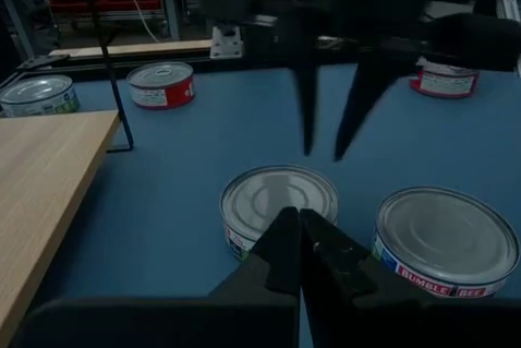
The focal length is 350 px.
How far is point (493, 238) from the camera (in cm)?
22.5
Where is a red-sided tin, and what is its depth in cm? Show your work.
Location: (161, 80)
Edges: (131, 87), (192, 84)
Apparent span = sqrt((192 - 131)**2 + (87 - 84)**2) = 61 px
True span ~ 7.5 cm
Distance = focal length * true span / apparent span = 350 * 7.5 / 61 = 43.0 cm
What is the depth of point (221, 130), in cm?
40.1
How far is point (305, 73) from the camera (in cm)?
21.7
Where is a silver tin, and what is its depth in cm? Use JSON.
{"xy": [43, 95], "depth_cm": 41.5}
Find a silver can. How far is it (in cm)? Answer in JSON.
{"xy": [445, 239], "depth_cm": 22.7}
